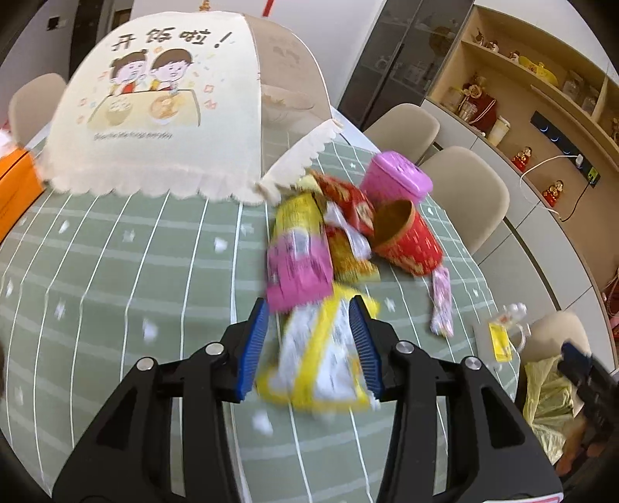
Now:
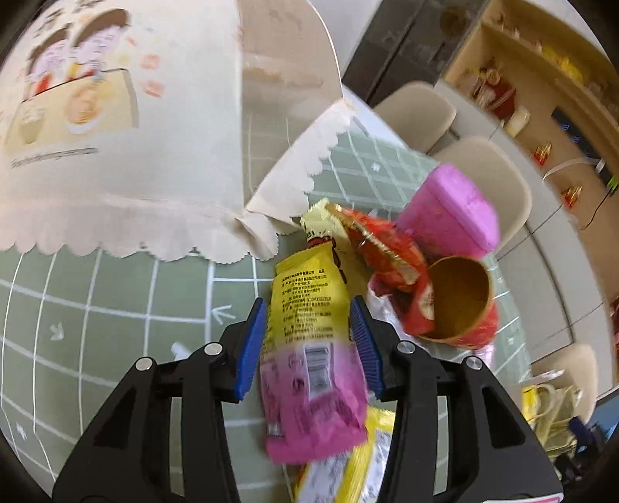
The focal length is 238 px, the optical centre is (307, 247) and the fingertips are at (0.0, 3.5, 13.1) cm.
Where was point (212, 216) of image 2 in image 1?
[242, 181]
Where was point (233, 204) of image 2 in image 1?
[254, 175]
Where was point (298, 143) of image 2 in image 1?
[295, 147]
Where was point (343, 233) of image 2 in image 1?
[319, 189]
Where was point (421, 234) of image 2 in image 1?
[372, 191]
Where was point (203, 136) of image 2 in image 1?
[239, 134]
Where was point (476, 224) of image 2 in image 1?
[405, 177]
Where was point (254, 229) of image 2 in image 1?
[267, 188]
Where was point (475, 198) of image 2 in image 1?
[407, 166]
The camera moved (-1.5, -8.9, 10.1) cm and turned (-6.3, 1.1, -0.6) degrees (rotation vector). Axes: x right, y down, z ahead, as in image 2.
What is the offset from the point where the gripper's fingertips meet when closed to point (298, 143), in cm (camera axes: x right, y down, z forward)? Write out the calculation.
Same point in image 1: (295, 147)
Lens distortion: too large to triangulate
Depth ≈ 24.4 cm
Right of the camera ≈ -1.0 cm
Down from the camera ≈ -11.4 cm
Offset = (right, down, depth) − fingertips = (-1.0, -11.4, 24.4) − (0.0, 3.5, 13.1) = (-1.0, -14.9, 11.3) cm
Between the fingers? no
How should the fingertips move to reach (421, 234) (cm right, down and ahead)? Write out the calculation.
Same point in image 1: (372, 191)
Lens distortion: small
With the camera's turn undone = (372, 191) rotated by (6.3, -1.1, 0.6) degrees = (370, 164)
Parallax in y = 164 − 234 = -70 px
Pixels from centre = 164 − 247 = -83 px
Depth = (focal length × move down − pixels from centre × move ahead) / parallax = (238 × (-8.9) − (-83) × 10.1) / (-70) = (-2118.2 − (-838.3)) / (-70) = -1279.9 / (-70) = 18.3 cm
Right of the camera ≈ 9.6 cm
Down from the camera ≈ -1.1 cm
Offset = (right, down, depth) − fingertips = (9.6, -1.1, 18.3) − (0.0, 3.5, 13.1) = (9.6, -4.6, 5.2) cm
Between the fingers? no
